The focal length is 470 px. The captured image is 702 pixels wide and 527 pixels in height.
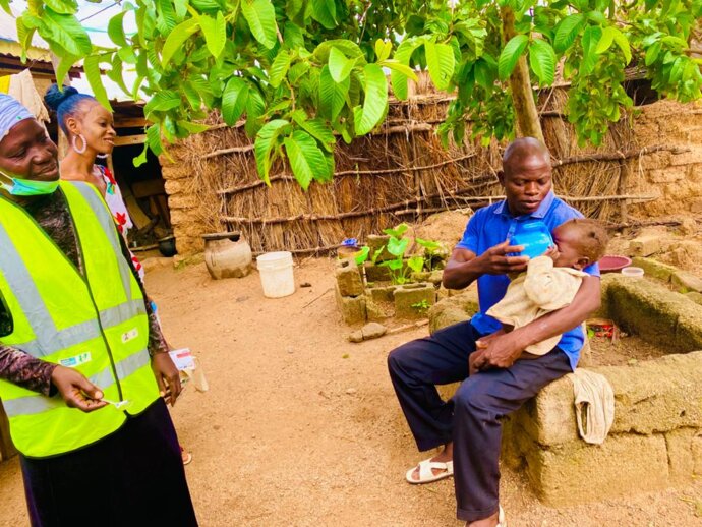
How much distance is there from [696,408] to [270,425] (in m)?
2.37

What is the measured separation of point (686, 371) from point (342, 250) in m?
4.71

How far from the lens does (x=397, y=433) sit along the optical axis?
9.20ft

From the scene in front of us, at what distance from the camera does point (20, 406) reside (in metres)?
1.33

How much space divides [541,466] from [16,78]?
4.72 m

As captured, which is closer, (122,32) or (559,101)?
(122,32)

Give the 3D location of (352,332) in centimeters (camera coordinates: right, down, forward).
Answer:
(2, 68, 458)

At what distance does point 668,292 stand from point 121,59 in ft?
9.78

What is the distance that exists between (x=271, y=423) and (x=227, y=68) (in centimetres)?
248

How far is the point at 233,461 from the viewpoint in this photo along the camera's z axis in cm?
279

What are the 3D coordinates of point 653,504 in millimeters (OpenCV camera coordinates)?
(1305, 1038, 2006)

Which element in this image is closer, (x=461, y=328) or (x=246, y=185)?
(x=461, y=328)

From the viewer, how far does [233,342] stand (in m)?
4.80

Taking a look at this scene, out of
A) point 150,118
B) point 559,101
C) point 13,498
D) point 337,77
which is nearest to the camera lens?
point 337,77

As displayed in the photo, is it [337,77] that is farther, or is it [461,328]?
[461,328]

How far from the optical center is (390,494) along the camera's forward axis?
2318 mm

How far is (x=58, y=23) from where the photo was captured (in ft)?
3.71

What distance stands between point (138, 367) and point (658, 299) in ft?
8.85

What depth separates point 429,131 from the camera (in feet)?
23.9

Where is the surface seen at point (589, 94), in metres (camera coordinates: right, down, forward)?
(1.46, -1.04, 2.85)

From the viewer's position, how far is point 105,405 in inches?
54.1

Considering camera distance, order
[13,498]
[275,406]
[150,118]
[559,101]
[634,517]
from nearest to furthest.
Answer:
[150,118], [634,517], [13,498], [275,406], [559,101]

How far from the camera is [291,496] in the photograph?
2.41 meters
